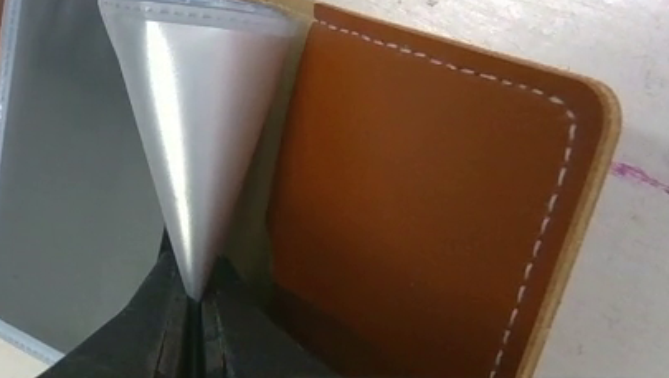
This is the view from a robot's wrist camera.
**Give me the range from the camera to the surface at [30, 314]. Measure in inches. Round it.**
About 6 inches

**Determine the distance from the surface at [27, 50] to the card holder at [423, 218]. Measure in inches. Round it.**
About 4 inches

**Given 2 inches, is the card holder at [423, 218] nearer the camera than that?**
No

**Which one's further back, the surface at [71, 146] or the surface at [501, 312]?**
The surface at [71, 146]

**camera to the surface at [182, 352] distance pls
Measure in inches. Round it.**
About 4 inches

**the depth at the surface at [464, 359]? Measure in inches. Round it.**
About 5 inches

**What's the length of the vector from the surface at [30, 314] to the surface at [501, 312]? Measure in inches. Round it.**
About 4 inches

